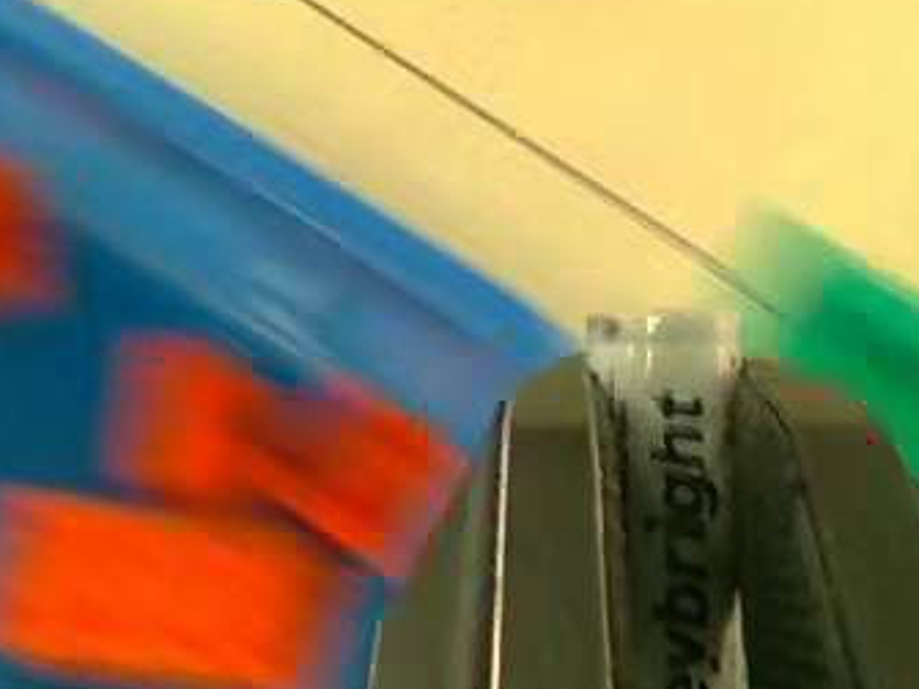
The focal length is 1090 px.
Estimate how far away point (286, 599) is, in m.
0.210
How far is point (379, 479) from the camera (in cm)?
22.0
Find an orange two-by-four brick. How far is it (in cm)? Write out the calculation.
Position in the image: (220, 608)
Opposite edges: (142, 686), (174, 510)
Size in the image = √((174 − 142)² + (686 − 510)²) = 179 px
Real size ≈ 3.3 cm
Depth = focal length × real size ÷ size in the image = 1090 × 3.3 ÷ 179 = 20.1 cm
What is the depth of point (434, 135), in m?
0.282
